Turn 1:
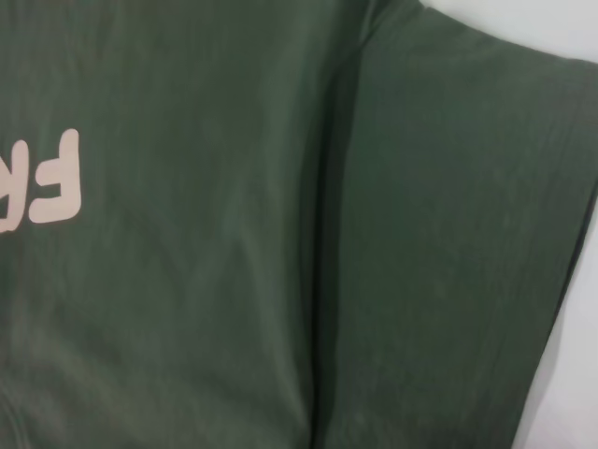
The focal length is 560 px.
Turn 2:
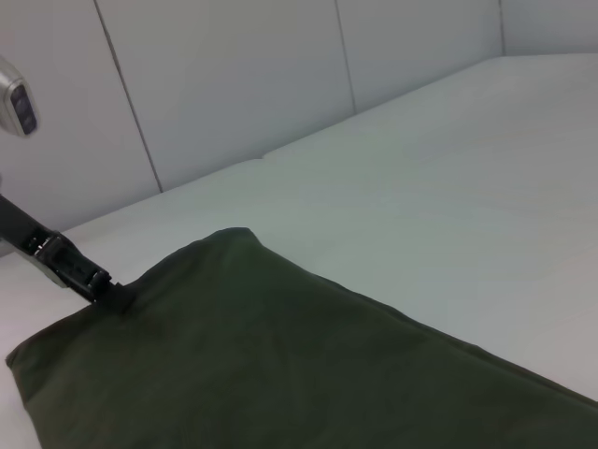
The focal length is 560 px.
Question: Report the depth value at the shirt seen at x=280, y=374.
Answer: Maybe 37.4 centimetres.

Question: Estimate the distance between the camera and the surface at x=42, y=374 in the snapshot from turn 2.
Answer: The surface at x=42, y=374 in the snapshot from turn 2 sits about 44.0 centimetres away.

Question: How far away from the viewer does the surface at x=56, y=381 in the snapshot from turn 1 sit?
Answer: Around 27.5 centimetres.

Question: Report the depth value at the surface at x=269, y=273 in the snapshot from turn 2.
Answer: 51.5 centimetres or so.

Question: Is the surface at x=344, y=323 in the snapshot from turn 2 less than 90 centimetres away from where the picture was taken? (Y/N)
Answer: Y.

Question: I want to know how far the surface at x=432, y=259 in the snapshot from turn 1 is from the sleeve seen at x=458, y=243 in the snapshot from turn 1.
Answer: Roughly 1.1 centimetres in a straight line.

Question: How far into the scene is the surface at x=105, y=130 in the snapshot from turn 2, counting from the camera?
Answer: About 80.1 centimetres.

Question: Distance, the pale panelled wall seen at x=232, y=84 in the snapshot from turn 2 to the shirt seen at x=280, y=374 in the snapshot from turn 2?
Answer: Roughly 61.0 centimetres in a straight line.

